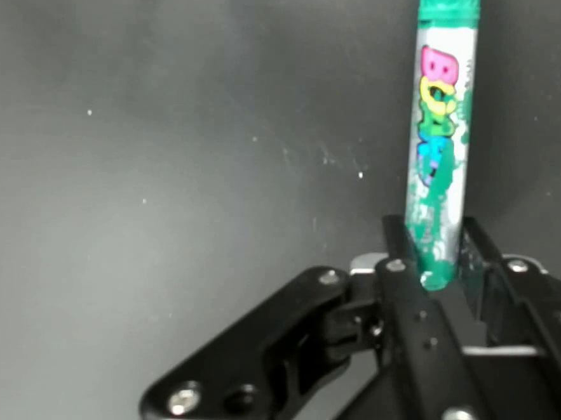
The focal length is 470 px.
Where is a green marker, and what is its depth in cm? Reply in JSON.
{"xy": [445, 110], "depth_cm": 14.4}
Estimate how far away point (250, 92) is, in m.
0.17
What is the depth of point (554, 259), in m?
0.19
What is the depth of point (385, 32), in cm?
16.1
